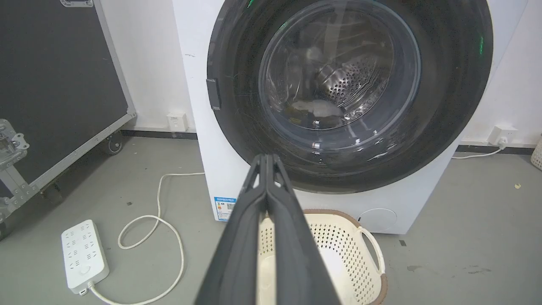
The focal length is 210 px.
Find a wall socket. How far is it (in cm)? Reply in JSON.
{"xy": [496, 137], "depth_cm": 97.4}
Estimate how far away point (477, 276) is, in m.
0.548
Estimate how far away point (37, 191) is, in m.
0.656
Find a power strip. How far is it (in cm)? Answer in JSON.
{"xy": [85, 264], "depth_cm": 56.9}
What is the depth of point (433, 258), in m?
0.602
